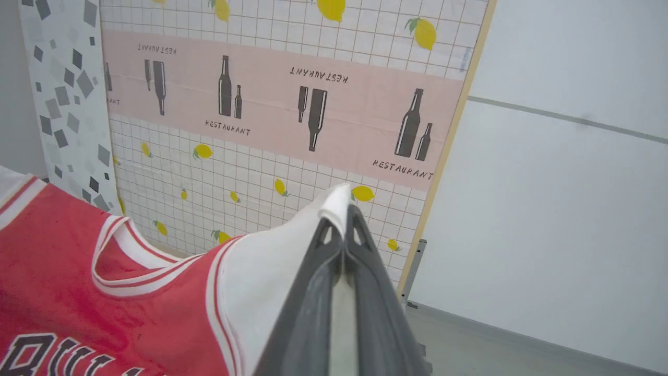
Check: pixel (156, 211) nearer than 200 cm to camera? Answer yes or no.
Yes
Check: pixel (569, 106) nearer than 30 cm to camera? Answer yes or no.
No
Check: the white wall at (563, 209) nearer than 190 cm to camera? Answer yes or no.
Yes
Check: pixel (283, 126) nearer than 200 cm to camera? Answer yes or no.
Yes
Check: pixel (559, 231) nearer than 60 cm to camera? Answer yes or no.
No
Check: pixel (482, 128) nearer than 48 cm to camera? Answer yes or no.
No
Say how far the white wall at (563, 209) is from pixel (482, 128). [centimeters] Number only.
37.3
